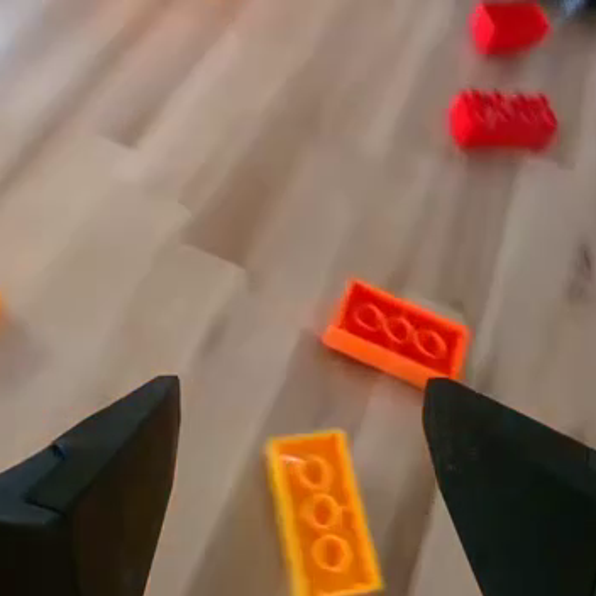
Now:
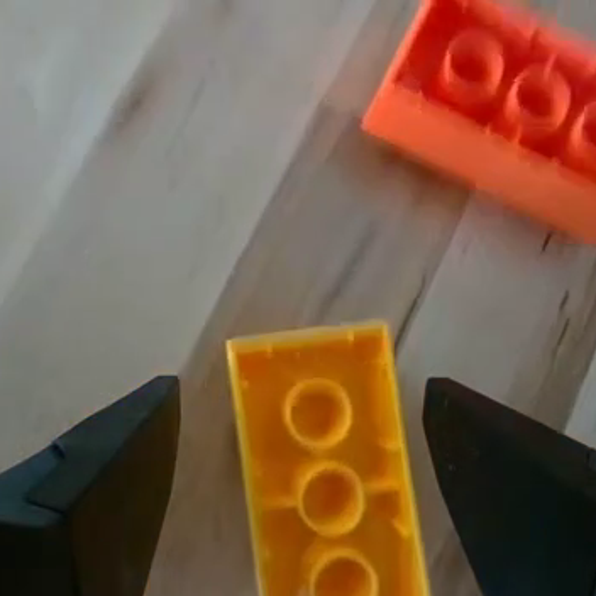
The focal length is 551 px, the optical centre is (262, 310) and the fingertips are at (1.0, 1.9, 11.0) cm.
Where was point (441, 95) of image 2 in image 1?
[355, 328]
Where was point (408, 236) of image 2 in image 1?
[349, 395]
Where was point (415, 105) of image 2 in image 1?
[346, 332]
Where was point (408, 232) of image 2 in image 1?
[349, 393]
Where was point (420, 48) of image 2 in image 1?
[346, 308]
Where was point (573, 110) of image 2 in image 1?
[415, 335]
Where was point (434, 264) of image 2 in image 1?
[363, 409]
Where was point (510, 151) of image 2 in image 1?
[390, 352]
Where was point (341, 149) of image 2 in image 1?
[312, 352]
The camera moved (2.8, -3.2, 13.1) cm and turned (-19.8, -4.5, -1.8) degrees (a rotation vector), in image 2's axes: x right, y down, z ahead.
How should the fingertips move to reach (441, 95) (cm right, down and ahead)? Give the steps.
Match in image 1: (355, 328)
Lens distortion: small, but the parallax is too slight for a reliable depth
Depth by eye ≈ 11.7 cm
Right of the camera = (x - centre x) × depth / focal length = (441 - 262) × 11.7 / 551 = 3.8 cm
Down from the camera = (y - centre y) × depth / focal length = (95 - 310) × 11.7 / 551 = -4.6 cm
Offset = (right, down, depth) - fingertips = (3.8, -4.6, 11.7) - (1.0, 1.9, 11.0) = (2.8, -6.5, 0.7) cm
Would closing now pinch that exact spot? no
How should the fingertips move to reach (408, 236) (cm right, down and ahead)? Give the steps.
Match in image 1: (349, 395)
Lens distortion: small, but the parallax is too slight for a reliable depth
Depth by eye ≈ 13.4 cm
Right of the camera = (x - centre x) × depth / focal length = (408 - 262) × 13.4 / 551 = 3.6 cm
Down from the camera = (y - centre y) × depth / focal length = (236 - 310) × 13.4 / 551 = -1.8 cm
Offset = (right, down, depth) - fingertips = (3.6, -1.8, 13.4) - (1.0, 1.9, 11.0) = (2.6, -3.7, 2.4) cm
Would closing now pinch that exact spot? no
